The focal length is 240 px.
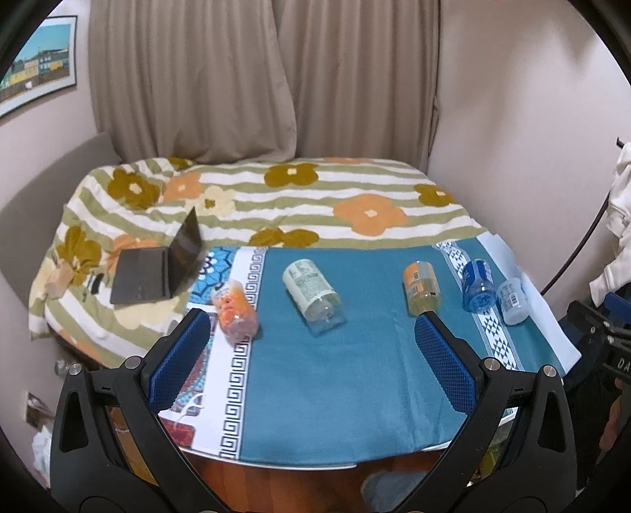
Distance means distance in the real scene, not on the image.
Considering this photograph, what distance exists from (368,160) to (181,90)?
48.11 inches

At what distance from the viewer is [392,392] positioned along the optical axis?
0.915 ft

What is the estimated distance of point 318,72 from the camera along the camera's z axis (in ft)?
3.75

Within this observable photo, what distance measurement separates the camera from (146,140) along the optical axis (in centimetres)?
118.3

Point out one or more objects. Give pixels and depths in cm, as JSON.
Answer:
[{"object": "blue cloth", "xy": [355, 379], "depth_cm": 30.0}]

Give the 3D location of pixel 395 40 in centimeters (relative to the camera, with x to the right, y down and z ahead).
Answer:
(49.7, -122.0, 102.9)

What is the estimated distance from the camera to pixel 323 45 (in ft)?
3.35

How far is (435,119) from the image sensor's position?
1.27 meters

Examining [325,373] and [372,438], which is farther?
[325,373]

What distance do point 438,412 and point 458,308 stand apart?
205mm

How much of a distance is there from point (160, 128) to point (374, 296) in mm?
1535

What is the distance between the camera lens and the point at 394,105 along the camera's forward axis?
4.344ft

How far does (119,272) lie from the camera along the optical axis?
62.5cm

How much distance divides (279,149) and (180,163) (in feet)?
2.12

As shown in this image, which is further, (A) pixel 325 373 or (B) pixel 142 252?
(B) pixel 142 252

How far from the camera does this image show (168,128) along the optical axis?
3.926 feet

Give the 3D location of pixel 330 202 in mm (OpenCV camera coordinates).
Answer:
(69, -165, 999)

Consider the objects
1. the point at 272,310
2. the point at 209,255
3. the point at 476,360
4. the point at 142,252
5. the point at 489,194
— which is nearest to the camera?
the point at 476,360
